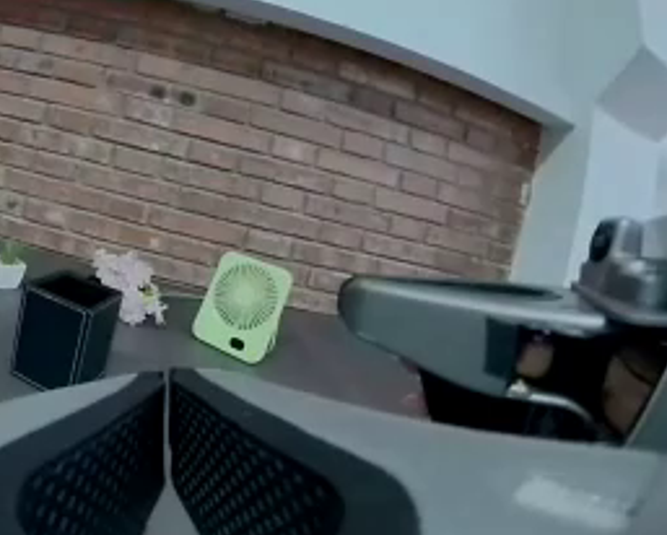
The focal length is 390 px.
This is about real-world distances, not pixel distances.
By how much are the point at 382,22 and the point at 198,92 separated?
472mm

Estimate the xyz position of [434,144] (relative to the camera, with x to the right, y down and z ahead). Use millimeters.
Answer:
(297, -333, 1122)

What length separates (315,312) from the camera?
1086mm

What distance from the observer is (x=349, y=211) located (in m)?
1.06

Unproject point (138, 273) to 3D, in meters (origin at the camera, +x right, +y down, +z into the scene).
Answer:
(-0.337, 0.022, 0.641)

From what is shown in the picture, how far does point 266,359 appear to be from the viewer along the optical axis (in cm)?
69.9

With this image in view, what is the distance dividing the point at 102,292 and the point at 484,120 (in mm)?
1153

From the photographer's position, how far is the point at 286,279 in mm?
680

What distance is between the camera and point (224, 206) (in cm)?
92.8

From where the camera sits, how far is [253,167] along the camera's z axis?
93.2 centimetres

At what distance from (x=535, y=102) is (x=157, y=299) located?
1104mm

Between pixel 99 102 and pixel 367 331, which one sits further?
pixel 99 102

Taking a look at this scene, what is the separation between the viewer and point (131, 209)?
0.84m

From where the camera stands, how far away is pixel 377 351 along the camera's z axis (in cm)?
93.9

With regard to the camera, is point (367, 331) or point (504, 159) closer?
point (367, 331)

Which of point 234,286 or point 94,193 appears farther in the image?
point 94,193

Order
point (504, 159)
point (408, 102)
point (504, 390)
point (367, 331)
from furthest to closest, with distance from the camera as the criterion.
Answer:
point (504, 159), point (408, 102), point (367, 331), point (504, 390)

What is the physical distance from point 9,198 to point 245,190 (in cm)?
60.2

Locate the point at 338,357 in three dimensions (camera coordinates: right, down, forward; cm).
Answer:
(1.4, 18.0, 83.3)

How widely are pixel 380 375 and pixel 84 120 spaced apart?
33.83 inches

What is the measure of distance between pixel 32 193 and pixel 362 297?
3.034 feet

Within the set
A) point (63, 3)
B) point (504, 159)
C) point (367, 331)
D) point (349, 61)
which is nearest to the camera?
point (367, 331)

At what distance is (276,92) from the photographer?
90.9 cm
